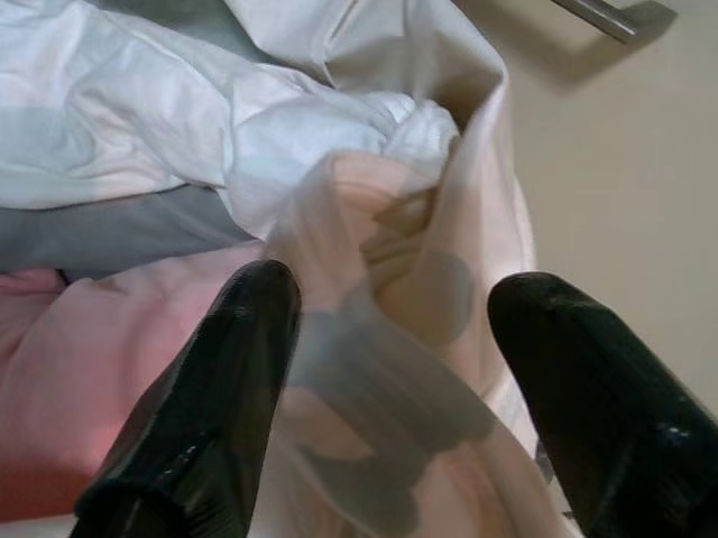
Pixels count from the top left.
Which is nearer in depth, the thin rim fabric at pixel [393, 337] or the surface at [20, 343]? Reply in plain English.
Of the thin rim fabric at pixel [393, 337] and the surface at [20, 343], the lower depth value goes to the thin rim fabric at pixel [393, 337].
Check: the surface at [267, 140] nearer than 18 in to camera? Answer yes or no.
yes
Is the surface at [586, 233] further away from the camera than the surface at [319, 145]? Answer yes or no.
yes
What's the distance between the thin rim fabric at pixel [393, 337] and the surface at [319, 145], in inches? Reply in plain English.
In the real scene, the thin rim fabric at pixel [393, 337] and the surface at [319, 145] are separated by 4.3 in, point to point.
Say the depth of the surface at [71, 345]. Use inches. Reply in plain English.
The surface at [71, 345] has a depth from the camera of 7.9 in.
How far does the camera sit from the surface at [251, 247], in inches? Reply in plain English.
The depth of the surface at [251, 247] is 9.7 in.
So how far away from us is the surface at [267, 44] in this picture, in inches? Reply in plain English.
Looking through the camera, the surface at [267, 44] is about 9.0 in away.
